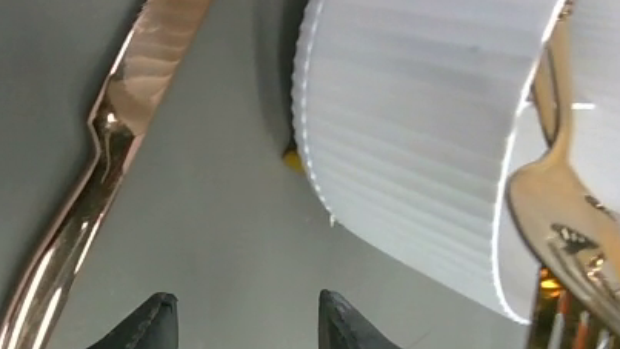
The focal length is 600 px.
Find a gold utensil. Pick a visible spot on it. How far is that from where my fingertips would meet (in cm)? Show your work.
Where the fingertips would meet: pixel (245, 306), depth ≈ 14.9 cm
Gold utensil: pixel (160, 36), depth ≈ 17.7 cm
Ahead = object depth - fingertip depth = 17.7 - 14.9 = 2.8 cm
Right of the fingertips ≈ -2.5 cm
Down from the fingertips ≈ -7.6 cm
Straight-line distance = √(ahead² + right² + down²) = √(2.8² + (-2.5)² + (-7.6)²) = 8.5 cm
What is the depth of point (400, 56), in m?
0.162
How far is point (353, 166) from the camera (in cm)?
18.4
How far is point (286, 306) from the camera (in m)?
0.270
